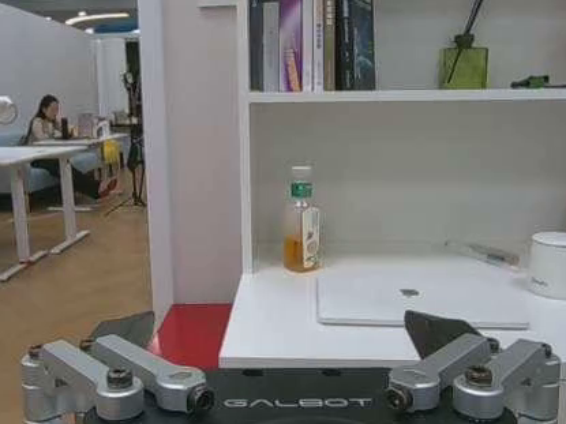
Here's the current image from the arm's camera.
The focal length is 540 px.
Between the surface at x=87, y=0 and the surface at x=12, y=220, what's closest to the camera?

surface at x=12, y=220

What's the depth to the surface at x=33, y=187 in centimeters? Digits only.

523

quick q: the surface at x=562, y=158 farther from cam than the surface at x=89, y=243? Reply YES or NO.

NO

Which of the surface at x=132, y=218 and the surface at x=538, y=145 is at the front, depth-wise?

surface at x=538, y=145

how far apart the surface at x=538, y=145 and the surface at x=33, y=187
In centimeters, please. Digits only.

506

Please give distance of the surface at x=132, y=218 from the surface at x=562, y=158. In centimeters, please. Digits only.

416

